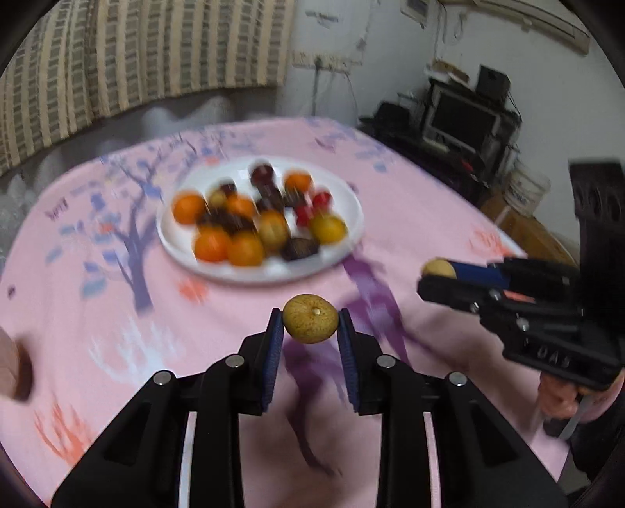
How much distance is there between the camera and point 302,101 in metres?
1.00

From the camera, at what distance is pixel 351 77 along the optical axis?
3.332 ft

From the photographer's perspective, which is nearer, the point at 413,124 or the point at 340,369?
the point at 340,369

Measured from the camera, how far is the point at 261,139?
51.0cm

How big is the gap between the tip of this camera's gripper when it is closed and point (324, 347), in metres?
0.08

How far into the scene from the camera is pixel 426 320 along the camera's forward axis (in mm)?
224

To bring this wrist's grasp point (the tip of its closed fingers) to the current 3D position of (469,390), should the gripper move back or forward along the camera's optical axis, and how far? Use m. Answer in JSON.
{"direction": "back", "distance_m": 0.073}

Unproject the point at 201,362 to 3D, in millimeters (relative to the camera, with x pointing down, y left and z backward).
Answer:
(86, 88, -170)

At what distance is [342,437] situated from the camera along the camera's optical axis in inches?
5.64

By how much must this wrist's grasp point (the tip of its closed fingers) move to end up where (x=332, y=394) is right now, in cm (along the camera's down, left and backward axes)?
(7.4, -1.9, -3.8)

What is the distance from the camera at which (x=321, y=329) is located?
0.354ft

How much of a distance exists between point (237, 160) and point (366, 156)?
0.28m

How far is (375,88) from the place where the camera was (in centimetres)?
111.2

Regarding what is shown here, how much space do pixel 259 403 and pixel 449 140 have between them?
1.61 metres

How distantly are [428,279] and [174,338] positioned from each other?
0.670 ft

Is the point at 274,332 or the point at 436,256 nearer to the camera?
the point at 274,332

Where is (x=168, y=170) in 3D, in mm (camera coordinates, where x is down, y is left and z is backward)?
(-159, 258, -367)

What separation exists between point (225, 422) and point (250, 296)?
6.91 inches

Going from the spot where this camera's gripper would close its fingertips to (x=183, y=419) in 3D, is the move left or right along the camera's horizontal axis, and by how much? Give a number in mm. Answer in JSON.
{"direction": "left", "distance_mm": 43}

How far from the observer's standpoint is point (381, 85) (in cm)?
110.6

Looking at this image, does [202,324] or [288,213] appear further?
[288,213]

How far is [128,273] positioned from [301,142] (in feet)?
1.51

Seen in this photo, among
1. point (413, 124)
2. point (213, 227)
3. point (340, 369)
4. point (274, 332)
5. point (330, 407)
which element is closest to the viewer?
point (274, 332)

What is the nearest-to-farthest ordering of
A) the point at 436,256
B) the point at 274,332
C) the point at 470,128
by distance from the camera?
the point at 274,332
the point at 436,256
the point at 470,128

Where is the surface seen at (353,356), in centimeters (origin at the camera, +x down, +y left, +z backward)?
(3.7, -1.7, -8.4)

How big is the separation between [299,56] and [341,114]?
1.353 ft

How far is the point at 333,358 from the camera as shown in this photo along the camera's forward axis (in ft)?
0.62
